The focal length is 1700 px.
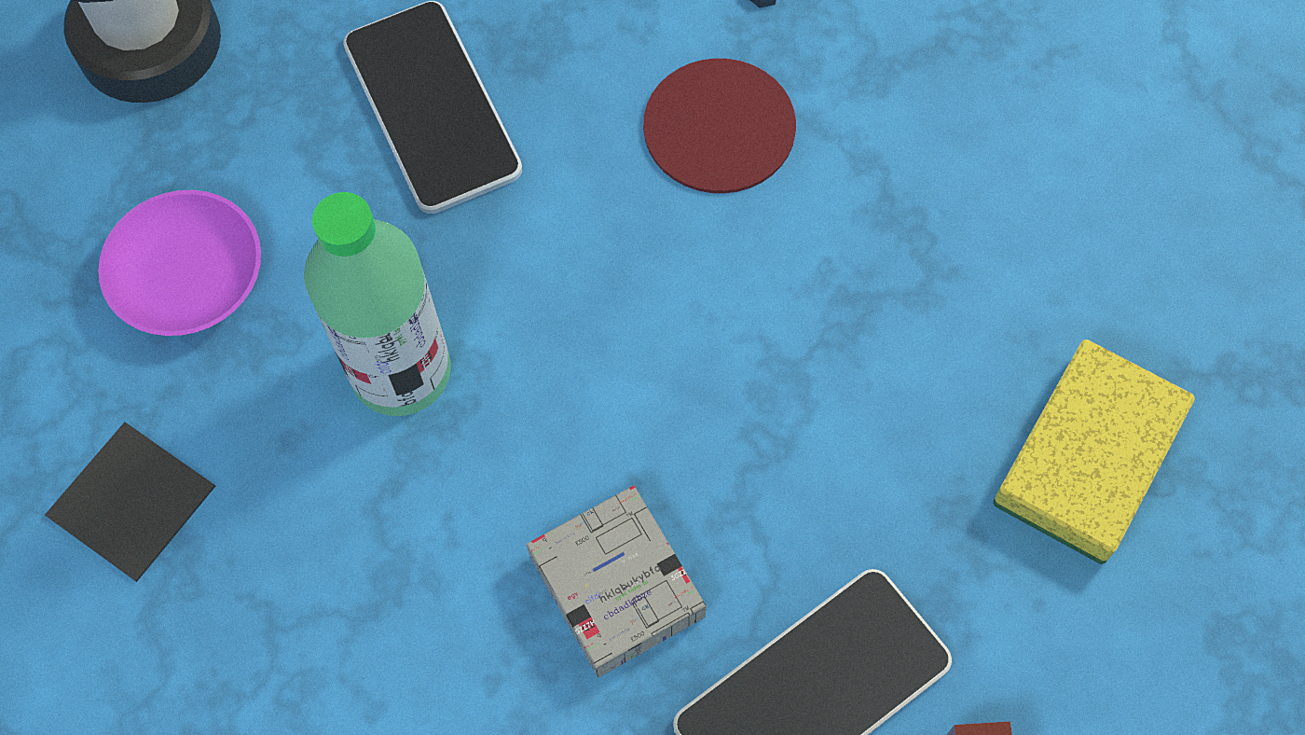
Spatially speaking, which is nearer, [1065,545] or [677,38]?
[1065,545]

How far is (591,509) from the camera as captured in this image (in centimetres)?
97.1

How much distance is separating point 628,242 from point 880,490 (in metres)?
0.223

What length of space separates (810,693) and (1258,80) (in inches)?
19.93

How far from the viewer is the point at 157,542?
992mm

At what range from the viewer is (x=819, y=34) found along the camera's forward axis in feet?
3.691

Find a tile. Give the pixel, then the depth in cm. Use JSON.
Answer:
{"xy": [130, 501], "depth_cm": 100.2}

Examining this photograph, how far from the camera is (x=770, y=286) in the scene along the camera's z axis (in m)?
1.054

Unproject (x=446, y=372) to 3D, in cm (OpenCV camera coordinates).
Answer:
(-12.4, 0.3, 102.4)

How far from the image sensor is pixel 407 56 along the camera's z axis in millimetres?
1113

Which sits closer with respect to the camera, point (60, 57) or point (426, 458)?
point (426, 458)

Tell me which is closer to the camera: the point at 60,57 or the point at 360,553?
the point at 360,553

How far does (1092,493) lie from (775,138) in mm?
304

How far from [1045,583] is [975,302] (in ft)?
0.593

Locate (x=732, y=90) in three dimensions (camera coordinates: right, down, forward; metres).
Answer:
(0.052, -0.180, 1.105)

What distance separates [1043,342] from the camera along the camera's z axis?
1.037 metres

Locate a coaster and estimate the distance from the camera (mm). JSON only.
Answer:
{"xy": [720, 125], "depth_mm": 1095}

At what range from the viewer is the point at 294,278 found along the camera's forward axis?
106.1 cm

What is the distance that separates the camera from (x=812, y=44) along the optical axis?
112.2 centimetres
